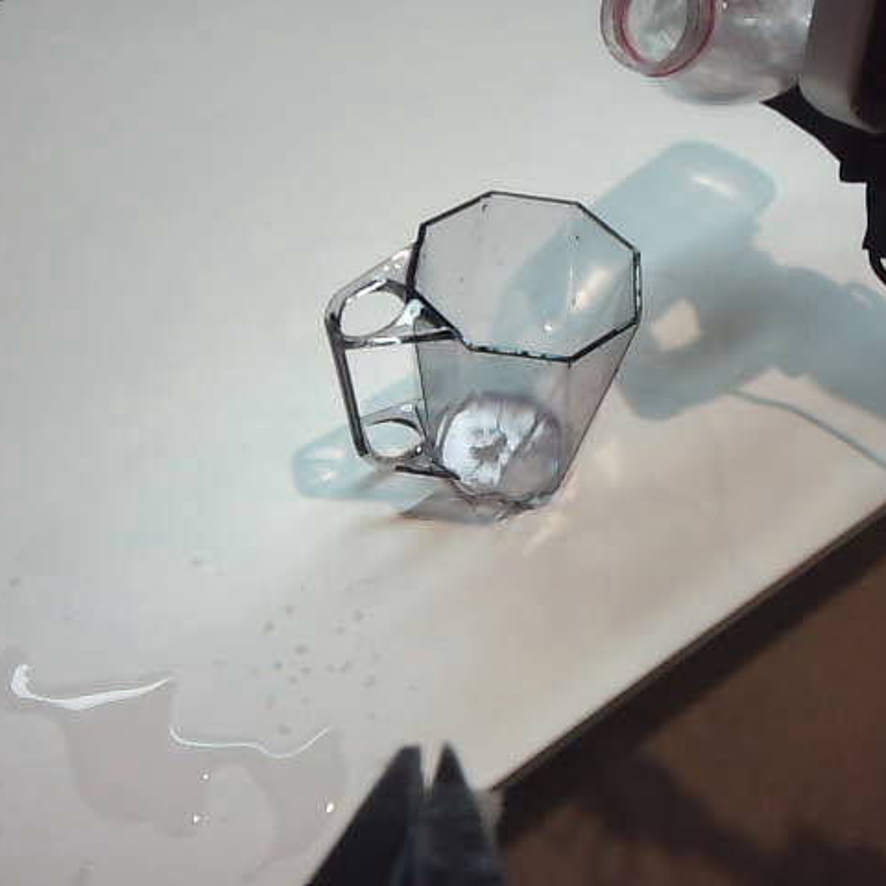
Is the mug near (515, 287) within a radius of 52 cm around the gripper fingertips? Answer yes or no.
yes

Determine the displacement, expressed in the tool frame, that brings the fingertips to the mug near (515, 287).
right by 1.0 cm, down by 2.6 cm, forward by 25.4 cm

